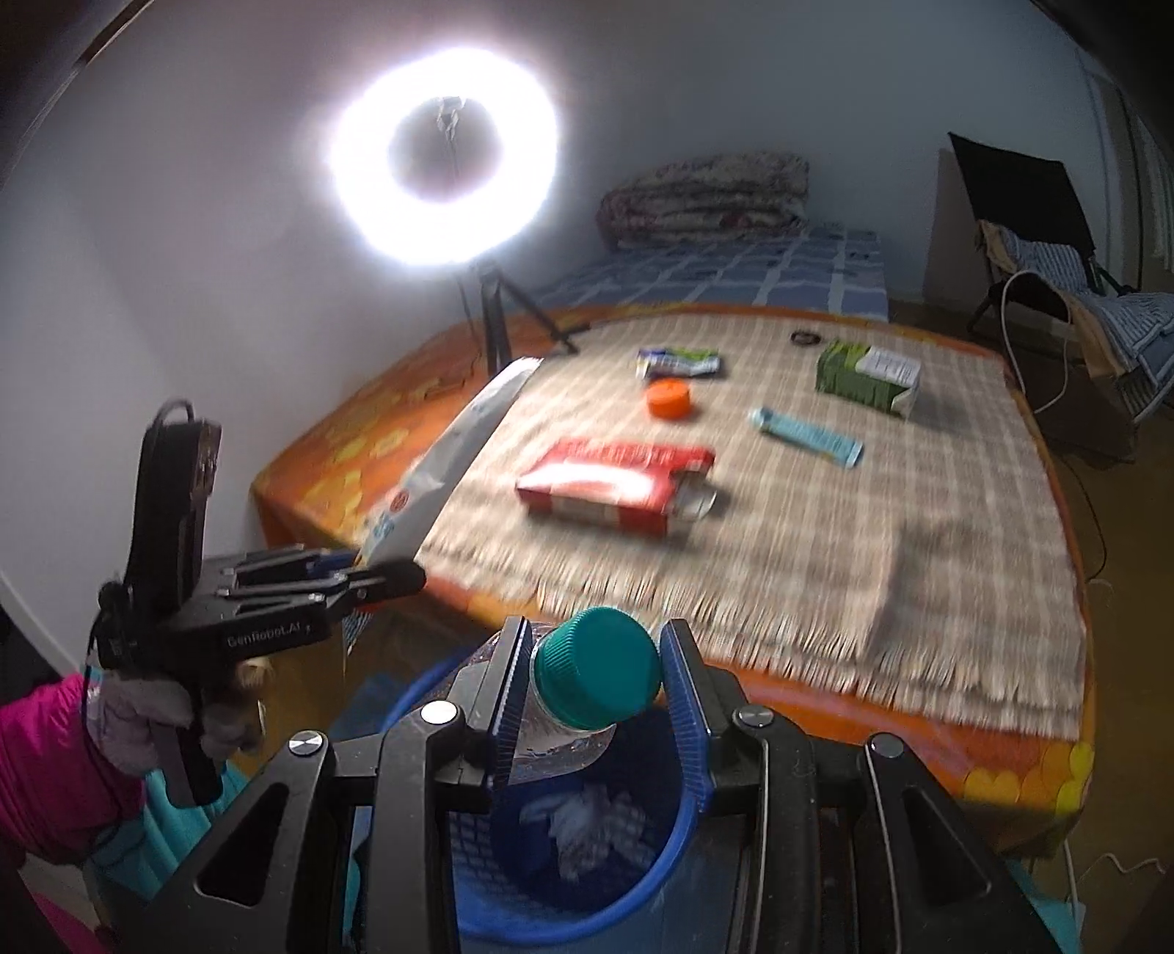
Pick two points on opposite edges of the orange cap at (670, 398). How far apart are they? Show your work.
True size ≈ 4.5 cm
Endpoints: (645, 402), (690, 396)
Size in the image = √((690 - 645)² + (402 - 396)²) = 45 px
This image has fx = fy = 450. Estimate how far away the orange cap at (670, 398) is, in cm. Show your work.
Depth = focal length · true size / size in the image = 450 · 4.5 / 45 = 45.0 cm
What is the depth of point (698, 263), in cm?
108.8
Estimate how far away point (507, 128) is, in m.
0.385
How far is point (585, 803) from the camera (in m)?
0.424
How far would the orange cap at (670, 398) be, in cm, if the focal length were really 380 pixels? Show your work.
Depth = focal length · true size / size in the image = 380 · 4.5 / 45 = 38.0 cm
